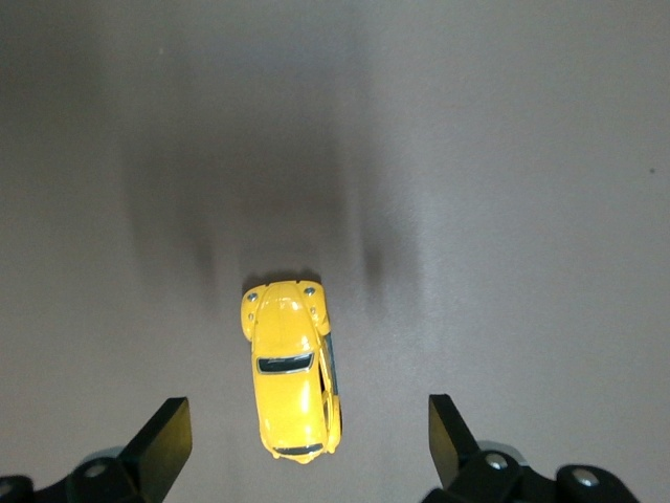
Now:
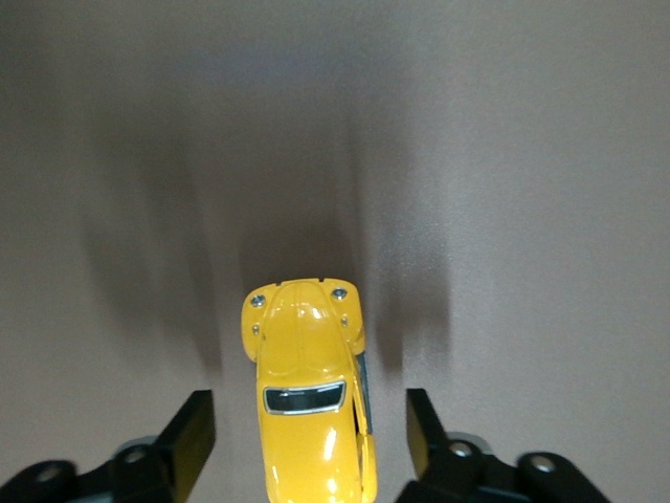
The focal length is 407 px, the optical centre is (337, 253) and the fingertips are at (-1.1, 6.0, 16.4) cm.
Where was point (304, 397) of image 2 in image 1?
[284, 363]
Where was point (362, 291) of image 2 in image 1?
[331, 278]
